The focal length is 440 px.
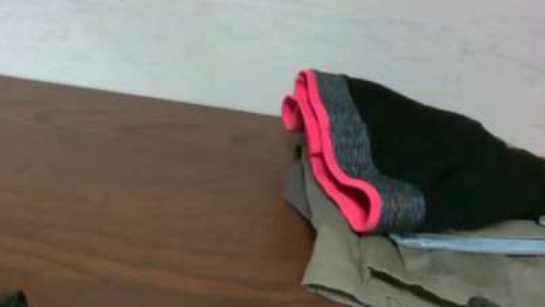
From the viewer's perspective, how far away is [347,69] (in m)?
0.598

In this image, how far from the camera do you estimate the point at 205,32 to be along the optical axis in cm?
57.5

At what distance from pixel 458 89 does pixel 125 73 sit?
1.494 ft

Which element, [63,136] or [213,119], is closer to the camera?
[63,136]

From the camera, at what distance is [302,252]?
37.6cm

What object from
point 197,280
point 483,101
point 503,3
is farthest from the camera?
point 483,101

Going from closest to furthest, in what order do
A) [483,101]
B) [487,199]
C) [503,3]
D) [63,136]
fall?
[487,199] < [63,136] < [503,3] < [483,101]

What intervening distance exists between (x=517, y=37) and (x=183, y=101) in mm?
445

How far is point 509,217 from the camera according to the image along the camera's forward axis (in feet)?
1.250

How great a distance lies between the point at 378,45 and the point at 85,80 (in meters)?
0.404

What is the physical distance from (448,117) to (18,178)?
0.455 m

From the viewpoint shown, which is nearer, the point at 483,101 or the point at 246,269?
the point at 246,269

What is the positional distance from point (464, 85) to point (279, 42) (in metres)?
0.258

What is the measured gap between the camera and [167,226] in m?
0.375

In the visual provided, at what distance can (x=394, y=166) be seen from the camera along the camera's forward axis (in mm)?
385

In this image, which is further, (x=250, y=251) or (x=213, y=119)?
(x=213, y=119)

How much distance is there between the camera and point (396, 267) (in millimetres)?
327

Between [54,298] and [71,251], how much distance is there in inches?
1.92

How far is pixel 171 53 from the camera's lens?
586 mm

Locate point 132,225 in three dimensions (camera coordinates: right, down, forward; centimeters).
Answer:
(-12.1, 6.2, 36.7)

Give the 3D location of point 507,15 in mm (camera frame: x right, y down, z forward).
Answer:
(292, -171, 566)

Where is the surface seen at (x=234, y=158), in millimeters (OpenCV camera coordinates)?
(-44, 6, 501)

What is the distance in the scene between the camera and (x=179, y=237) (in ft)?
1.200
